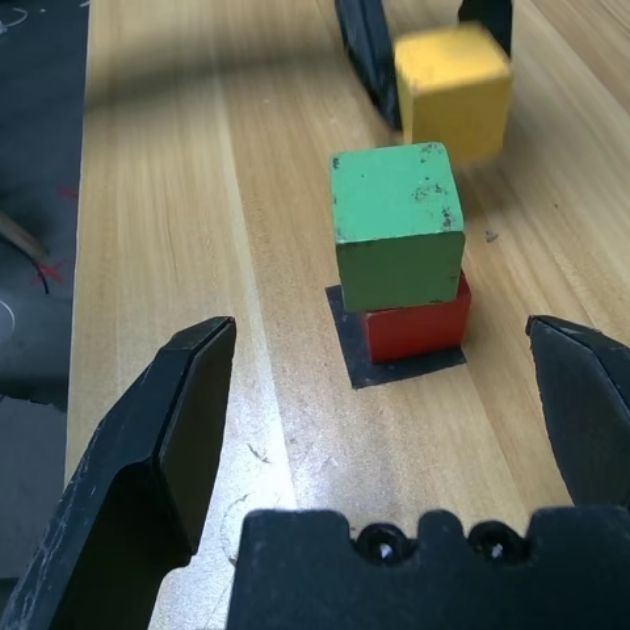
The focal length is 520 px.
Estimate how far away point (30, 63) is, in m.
1.781
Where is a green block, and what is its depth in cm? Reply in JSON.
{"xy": [397, 215], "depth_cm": 15.9}
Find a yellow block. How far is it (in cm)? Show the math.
Location: (453, 71)
Opposite edges: (449, 28), (463, 161)
Span in the image = √((463 − 449)² + (161 − 28)²) = 134 px
Actual span ≈ 5.6 cm
Depth = focal length × actual span / span in the image = 520 × 5.6 / 134 = 21.7 cm
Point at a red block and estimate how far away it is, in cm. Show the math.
Location: (397, 334)
Opposite edges: (369, 347), (469, 304)
Span in the image = √((469 − 369)² + (347 − 304)²) = 109 px
Actual span ≈ 4.2 cm
Depth = focal length × actual span / span in the image = 520 × 4.2 / 109 = 20.0 cm
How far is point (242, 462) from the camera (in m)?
0.202
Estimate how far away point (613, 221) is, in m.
0.244
